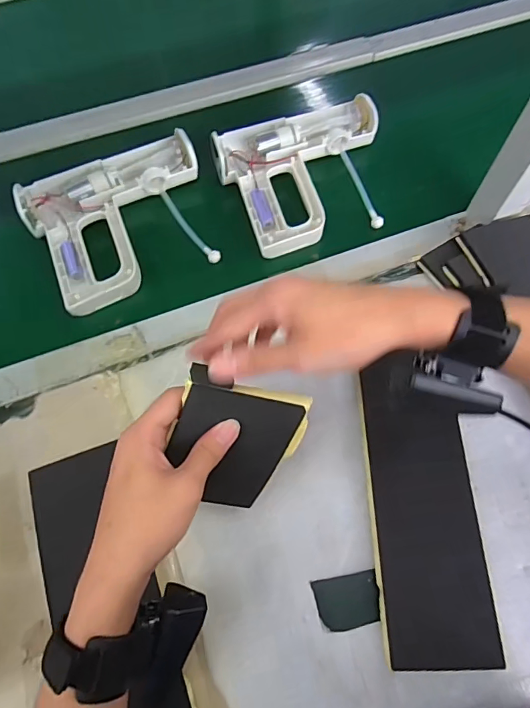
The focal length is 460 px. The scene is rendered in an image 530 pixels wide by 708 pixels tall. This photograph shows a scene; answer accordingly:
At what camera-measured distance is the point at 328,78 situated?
0.69 metres

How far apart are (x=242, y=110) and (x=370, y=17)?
0.74 m

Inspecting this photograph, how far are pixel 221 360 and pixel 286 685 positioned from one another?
0.28 m

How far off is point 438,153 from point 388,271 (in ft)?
0.67

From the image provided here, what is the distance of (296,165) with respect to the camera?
1.888ft

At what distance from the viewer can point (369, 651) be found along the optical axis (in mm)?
382

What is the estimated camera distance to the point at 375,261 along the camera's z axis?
21.52 inches

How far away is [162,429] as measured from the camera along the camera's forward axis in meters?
0.32

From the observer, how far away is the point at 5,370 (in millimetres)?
506

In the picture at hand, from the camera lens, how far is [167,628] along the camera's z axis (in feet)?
1.00

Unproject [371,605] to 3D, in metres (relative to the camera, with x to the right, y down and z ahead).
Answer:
(0.092, 0.219, 0.397)

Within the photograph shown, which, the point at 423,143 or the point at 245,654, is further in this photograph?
the point at 423,143

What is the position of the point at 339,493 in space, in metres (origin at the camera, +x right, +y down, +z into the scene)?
(0.071, 0.132, 0.431)

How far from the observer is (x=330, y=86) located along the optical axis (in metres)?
0.69

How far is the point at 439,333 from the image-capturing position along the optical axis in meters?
0.28

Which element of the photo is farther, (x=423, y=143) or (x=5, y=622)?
(x=423, y=143)

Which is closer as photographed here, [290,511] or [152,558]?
[152,558]

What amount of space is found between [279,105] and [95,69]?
2.374 ft

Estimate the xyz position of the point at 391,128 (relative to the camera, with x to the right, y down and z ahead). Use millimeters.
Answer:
(180, -321, 651)

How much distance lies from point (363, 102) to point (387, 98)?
7.4 centimetres

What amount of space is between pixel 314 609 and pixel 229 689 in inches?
3.69

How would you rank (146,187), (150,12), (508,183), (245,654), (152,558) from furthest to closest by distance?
1. (150,12)
2. (146,187)
3. (508,183)
4. (245,654)
5. (152,558)

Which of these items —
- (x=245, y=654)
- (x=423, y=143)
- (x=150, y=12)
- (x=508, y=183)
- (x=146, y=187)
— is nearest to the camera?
(x=245, y=654)
